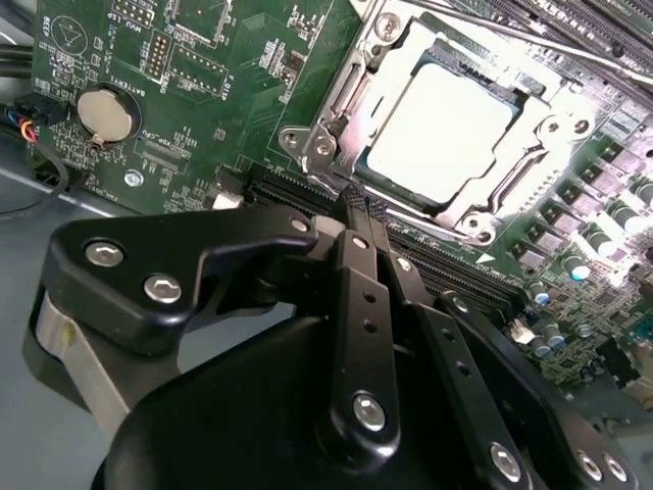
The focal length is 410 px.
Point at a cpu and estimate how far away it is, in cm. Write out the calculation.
Pixel: (440, 131)
Endpoints: (411, 190), (473, 82)
Size in pixels = √((473 − 411)² + (190 − 82)²) = 125 px
Physical size ≈ 4.4 cm
Depth = focal length × physical size / size in pixels = 410 × 4.4 / 125 = 14.4 cm
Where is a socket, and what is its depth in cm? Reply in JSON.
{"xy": [351, 96], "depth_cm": 14.2}
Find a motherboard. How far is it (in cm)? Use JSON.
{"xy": [194, 93], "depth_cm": 15.0}
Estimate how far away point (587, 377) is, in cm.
22.0
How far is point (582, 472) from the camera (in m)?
0.074
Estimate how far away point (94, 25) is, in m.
0.139
